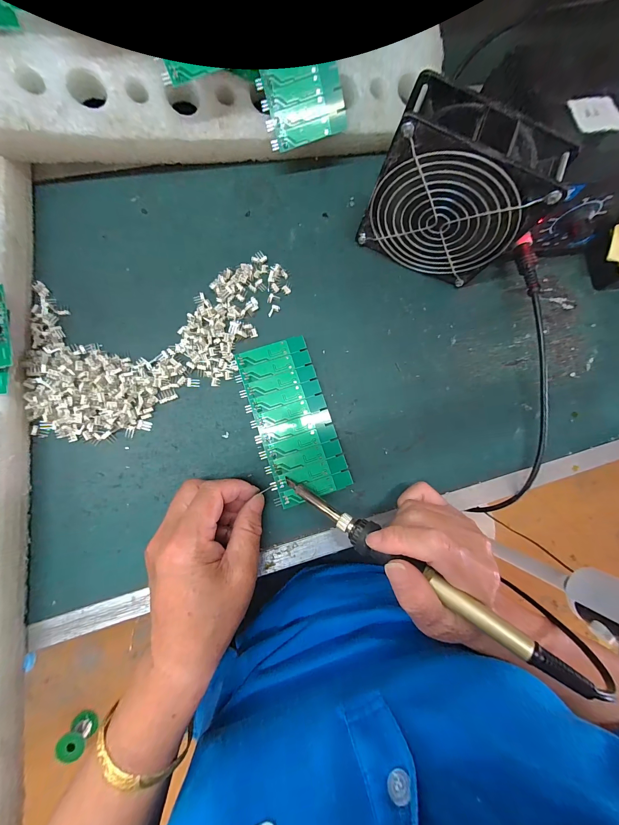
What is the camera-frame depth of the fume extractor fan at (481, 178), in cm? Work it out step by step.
Edges: (501, 103), (423, 274)
Physical span parallel to the image plane ~ 15.4 cm
Span in pixels = sqrt((501 - 423)**2 + (274 - 103)**2) = 188 px
Focal length ~ 310 px
Distance = focal length * physical span / span in pixels = 310 * 15.4 / 188 = 25.4 cm
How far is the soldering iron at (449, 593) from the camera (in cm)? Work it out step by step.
Edges: (290, 480), (616, 696)
Physical span parallel to the image plane ~ 25.8 cm
Span in pixels = sqrt((616 - 290)**2 + (696 - 480)**2) = 391 px
Distance = focal length * physical span / span in pixels = 310 * 25.8 / 391 = 20.5 cm
